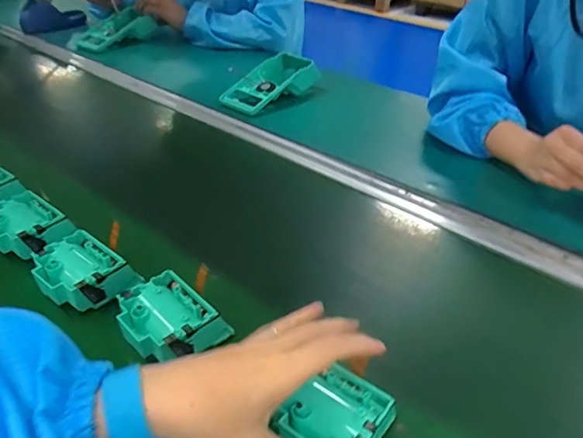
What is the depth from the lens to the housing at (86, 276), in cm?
48.8
